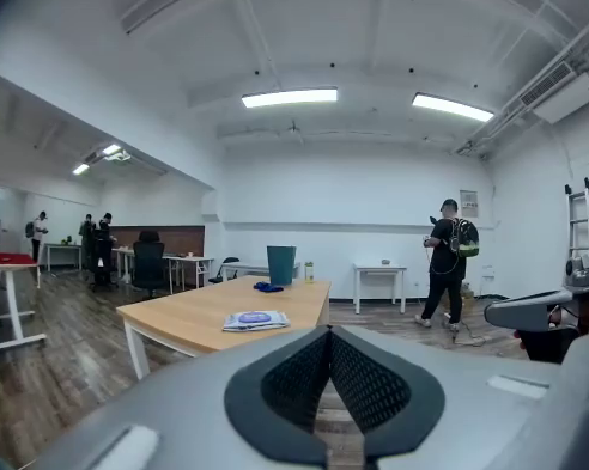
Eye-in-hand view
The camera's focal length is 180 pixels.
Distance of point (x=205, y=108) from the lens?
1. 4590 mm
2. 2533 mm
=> 2.
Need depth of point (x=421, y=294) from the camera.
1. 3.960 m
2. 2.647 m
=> 2.
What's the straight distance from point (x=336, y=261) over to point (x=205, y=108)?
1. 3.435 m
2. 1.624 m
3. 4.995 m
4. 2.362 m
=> 1.
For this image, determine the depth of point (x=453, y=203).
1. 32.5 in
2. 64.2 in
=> 2.
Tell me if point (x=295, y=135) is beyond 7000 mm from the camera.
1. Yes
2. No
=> 2.
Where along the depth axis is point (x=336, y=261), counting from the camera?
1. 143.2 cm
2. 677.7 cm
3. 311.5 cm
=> 3.
